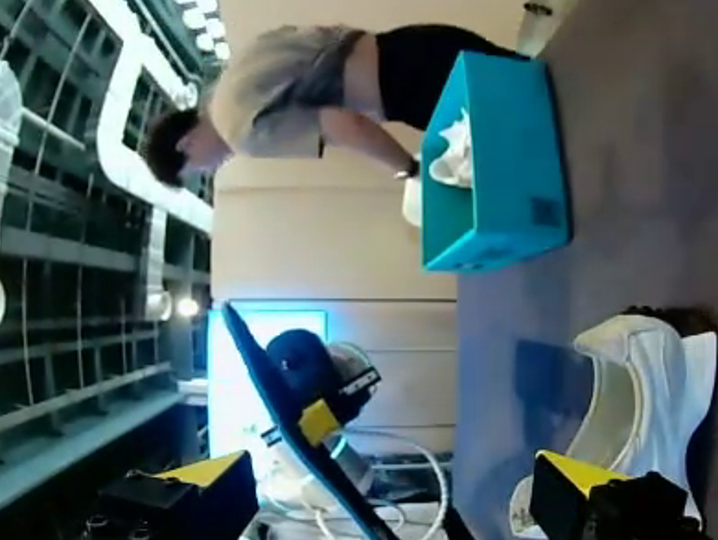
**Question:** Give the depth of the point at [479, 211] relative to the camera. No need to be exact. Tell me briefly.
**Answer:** About 47 centimeters.

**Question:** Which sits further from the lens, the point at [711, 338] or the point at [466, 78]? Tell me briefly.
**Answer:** It would be the point at [466, 78].

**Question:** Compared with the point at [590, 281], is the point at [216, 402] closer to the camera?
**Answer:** No.

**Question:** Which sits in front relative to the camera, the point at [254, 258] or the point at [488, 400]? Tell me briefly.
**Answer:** The point at [488, 400] is closest.

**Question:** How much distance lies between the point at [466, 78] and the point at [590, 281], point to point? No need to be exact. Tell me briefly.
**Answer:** 33 centimeters or so.

